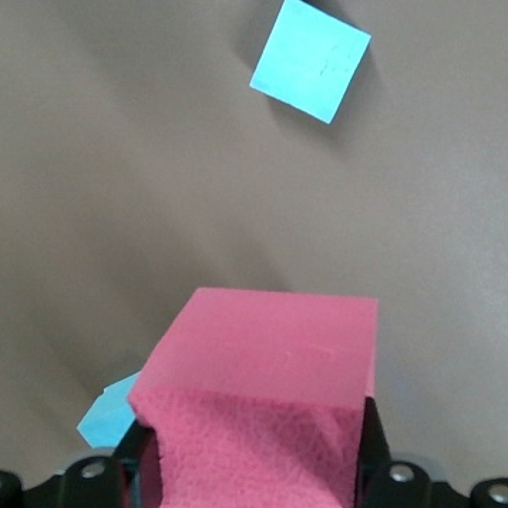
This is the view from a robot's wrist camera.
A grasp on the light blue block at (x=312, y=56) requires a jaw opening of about 59mm.
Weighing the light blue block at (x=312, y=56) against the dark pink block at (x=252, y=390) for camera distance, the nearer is the dark pink block.
